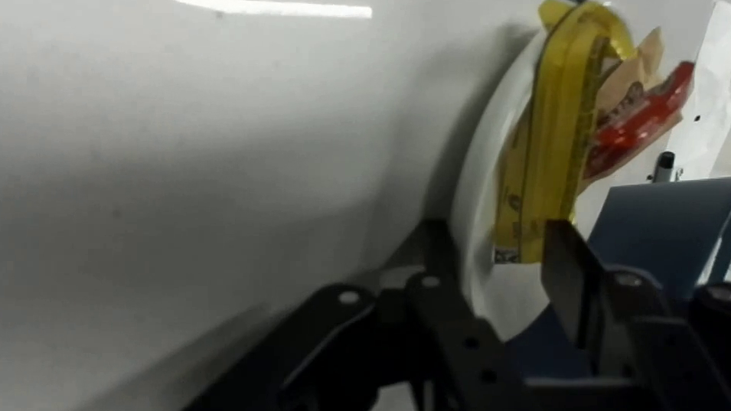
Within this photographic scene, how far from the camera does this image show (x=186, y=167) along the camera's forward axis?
103mm

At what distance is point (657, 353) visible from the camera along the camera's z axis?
0.093 m

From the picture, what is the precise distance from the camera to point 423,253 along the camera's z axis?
14.9cm

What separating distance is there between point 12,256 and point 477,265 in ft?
0.366

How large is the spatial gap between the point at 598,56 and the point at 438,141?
0.049 metres

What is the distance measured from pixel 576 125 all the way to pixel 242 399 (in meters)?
0.102

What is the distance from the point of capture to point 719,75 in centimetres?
42.8

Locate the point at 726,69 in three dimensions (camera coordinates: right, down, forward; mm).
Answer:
(290, -110, 433)

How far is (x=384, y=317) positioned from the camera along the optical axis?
122 mm

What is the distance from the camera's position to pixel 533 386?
9.5cm

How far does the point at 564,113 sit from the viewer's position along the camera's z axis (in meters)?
0.139

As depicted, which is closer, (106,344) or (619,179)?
(106,344)

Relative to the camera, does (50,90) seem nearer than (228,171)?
Yes

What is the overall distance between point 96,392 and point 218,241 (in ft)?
0.111

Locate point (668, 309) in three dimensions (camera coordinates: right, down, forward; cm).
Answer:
(6.3, 2.2, 11.4)

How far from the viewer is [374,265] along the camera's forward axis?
0.526 feet

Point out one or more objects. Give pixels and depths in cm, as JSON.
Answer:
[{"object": "yellow wrapper", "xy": [555, 135], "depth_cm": 14.3}]

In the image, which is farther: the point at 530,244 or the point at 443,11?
the point at 530,244
